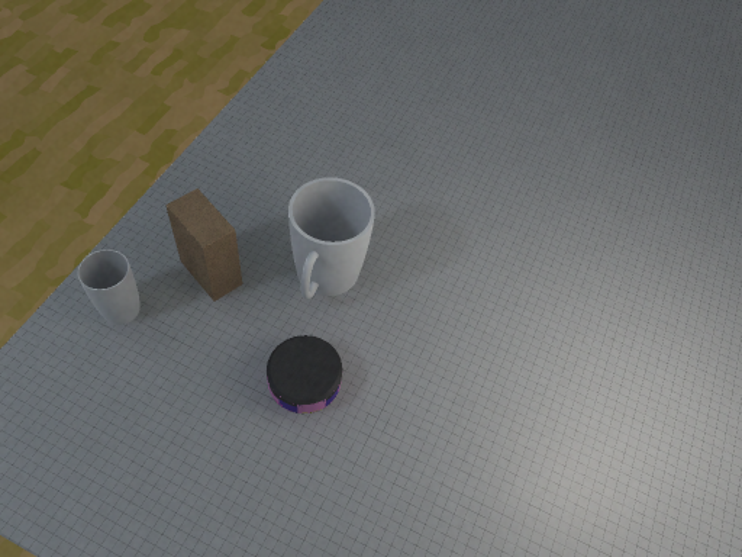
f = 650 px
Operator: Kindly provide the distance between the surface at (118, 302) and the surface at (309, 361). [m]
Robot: 0.224
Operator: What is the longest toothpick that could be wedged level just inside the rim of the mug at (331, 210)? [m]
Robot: 0.090
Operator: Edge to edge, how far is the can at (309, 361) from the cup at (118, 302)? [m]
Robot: 0.172
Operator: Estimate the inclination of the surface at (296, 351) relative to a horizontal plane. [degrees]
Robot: 0
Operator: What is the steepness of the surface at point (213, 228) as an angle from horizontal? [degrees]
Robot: 0
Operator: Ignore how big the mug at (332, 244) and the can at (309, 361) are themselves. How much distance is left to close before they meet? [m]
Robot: 0.045
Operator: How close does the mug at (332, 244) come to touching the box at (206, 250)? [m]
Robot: 0.061
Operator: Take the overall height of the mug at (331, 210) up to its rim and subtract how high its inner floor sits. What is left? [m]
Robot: 0.119
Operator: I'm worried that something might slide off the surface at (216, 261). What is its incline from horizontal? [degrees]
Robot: 90
